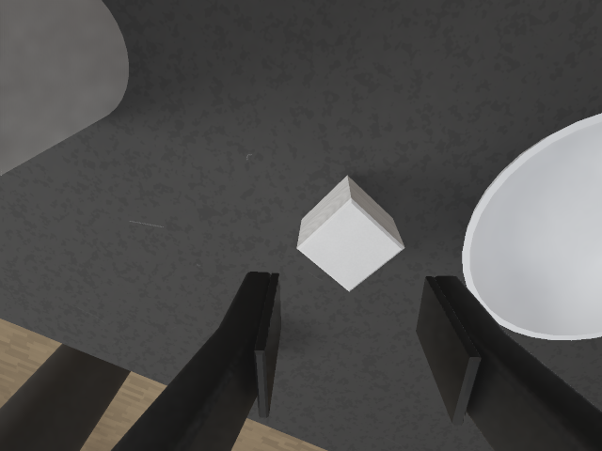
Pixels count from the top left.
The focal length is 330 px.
Roughly how far is the point at [296, 69] from the point at [574, 318] in the actual scene? In cm, please. Reply in plain English.

The point at [296, 69] and the point at [574, 318] are 17.6 cm apart.

Range to the cube @ [349, 235]? In cm, please. Reply in plain English.

The camera depth at the cube @ [349, 235] is 13.9 cm.

In this picture, how far from the camera is the point at [171, 337]? In cm, please. Reply in plain English.

From the lens, the point at [171, 337] is about 21.7 cm away.

